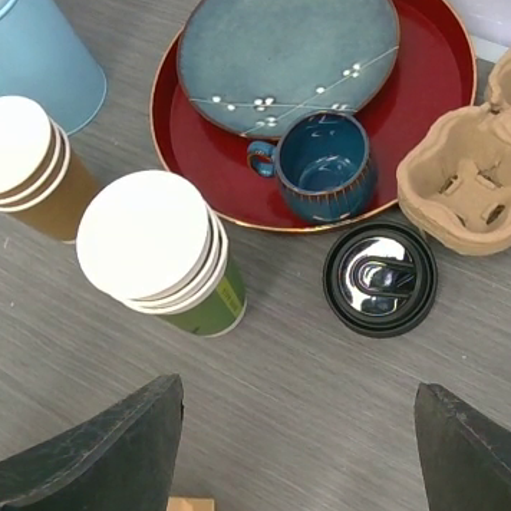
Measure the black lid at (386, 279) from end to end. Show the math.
Physical span ≈ 8.7 cm
Endpoints: (323, 279), (437, 279)
Apparent span = 437 - 323 = 114 px
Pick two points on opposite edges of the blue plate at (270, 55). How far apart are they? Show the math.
Physical span ≈ 20.5 cm
Endpoints: (178, 61), (394, 61)
Apparent span = 394 - 178 = 216 px
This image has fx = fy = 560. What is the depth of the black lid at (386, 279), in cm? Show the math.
Distance from the camera = focal length · physical span / apparent span = 560 · 8.7 / 114 = 42.7 cm
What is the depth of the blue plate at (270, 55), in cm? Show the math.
Distance from the camera = focal length · physical span / apparent span = 560 · 20.5 / 216 = 53.1 cm
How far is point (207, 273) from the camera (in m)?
0.364
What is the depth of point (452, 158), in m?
0.451
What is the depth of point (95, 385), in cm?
48.5
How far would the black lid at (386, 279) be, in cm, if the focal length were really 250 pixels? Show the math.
Distance from the camera = focal length · physical span / apparent span = 250 · 8.7 / 114 = 19.1 cm
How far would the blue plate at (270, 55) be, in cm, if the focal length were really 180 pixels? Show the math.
Distance from the camera = focal length · physical span / apparent span = 180 · 20.5 / 216 = 17.1 cm
